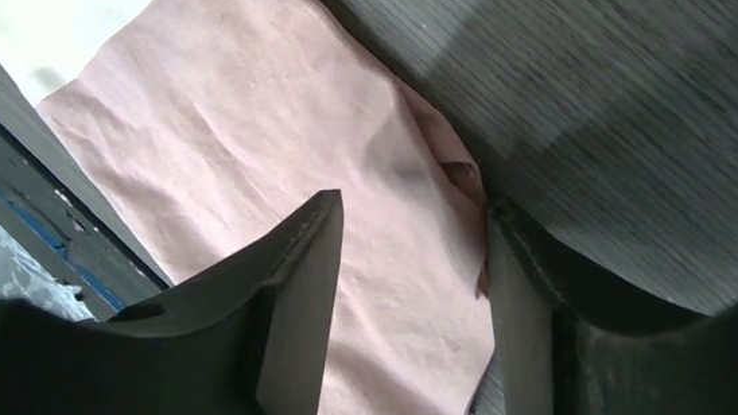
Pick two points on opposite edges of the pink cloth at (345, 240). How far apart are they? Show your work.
True size: about 16.1 cm
Opposite edges: (141, 14), (476, 384)
Size in the image = sqrt((476 - 141)^2 + (384 - 14)^2) = 499 px
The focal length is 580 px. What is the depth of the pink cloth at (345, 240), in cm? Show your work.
Depth = focal length * true size / size in the image = 580 * 16.1 / 499 = 18.7 cm
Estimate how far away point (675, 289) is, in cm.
13.5
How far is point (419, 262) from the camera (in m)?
0.17
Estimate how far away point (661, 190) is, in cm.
12.4
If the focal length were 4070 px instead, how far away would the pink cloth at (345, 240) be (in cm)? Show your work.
Depth = focal length * true size / size in the image = 4070 * 16.1 / 499 = 131.3 cm
